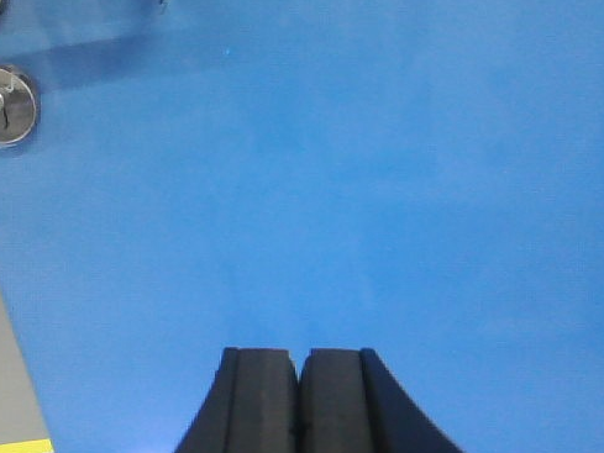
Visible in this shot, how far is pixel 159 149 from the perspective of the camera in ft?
1.445

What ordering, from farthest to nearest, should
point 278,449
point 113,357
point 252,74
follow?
point 113,357 → point 252,74 → point 278,449

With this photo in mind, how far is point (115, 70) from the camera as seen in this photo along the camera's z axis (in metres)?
0.417

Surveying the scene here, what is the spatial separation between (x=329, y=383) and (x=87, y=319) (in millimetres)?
431

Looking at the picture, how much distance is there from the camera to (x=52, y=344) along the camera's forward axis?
49.8 centimetres

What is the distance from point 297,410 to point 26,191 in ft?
1.334

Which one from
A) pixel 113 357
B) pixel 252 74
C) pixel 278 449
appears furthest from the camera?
pixel 113 357

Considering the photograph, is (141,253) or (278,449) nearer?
(278,449)

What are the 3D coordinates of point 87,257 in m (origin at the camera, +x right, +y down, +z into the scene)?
(-0.164, 0.024, 0.470)

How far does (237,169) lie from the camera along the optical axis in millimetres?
451

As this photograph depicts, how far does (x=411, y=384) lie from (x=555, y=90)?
26.9 centimetres

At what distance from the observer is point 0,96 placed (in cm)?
40.7

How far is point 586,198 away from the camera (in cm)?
48.0

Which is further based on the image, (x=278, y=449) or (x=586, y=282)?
(x=586, y=282)

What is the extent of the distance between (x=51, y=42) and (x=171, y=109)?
0.086 meters

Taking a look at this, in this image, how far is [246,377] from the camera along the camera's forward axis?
3.96 inches

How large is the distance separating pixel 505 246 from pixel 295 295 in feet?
0.567

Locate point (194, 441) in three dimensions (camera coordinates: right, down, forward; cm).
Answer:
(-1.5, 3.1, 8.8)

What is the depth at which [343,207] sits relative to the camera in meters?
0.469

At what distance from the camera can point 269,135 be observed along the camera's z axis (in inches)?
17.42

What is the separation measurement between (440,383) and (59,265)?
334 millimetres

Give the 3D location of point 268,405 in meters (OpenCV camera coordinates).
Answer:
(-0.005, 0.028, 0.094)
